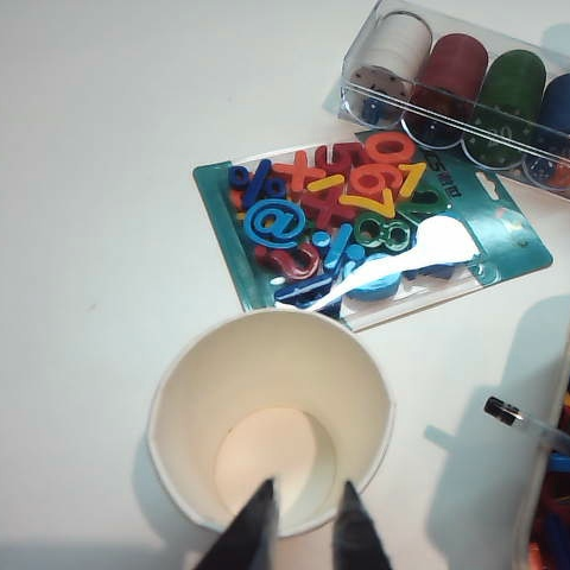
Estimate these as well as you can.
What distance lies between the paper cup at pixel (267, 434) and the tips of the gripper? ~15.6 cm
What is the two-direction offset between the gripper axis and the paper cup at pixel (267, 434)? left by 3.4 cm, then down by 9.8 cm
